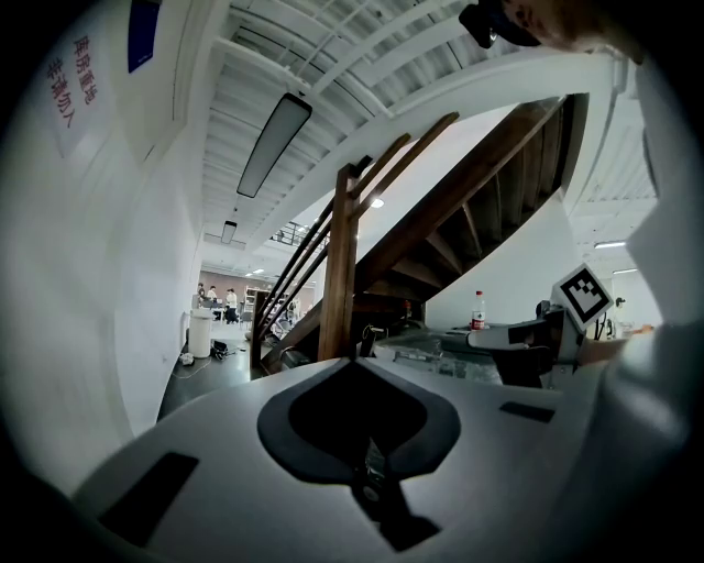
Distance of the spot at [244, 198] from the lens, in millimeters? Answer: Looks like 2071 mm.
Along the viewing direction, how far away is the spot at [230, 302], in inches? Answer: 218.7 in, roughly.
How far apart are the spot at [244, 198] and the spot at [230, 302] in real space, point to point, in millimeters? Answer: Estimated: 5056 mm.
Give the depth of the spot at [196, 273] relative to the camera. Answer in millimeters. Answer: Looks like 3081 mm.
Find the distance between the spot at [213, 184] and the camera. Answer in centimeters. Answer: About 167.1 cm from the camera.
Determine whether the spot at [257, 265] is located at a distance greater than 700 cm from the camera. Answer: no
